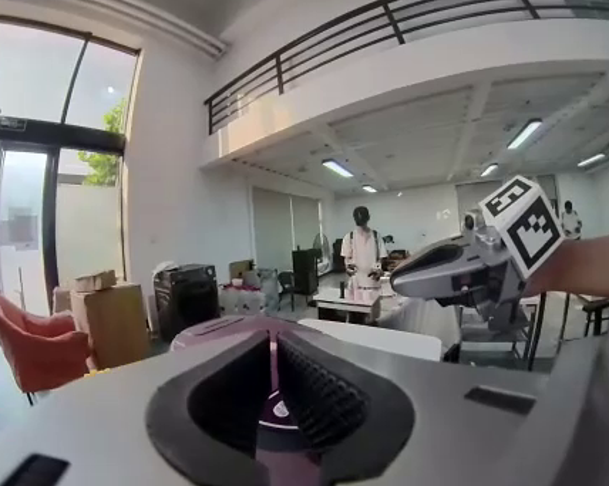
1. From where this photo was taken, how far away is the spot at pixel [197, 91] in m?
3.05 meters
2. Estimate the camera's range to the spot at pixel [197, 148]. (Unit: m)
3.13 meters
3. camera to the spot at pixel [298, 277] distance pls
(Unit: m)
5.08 meters
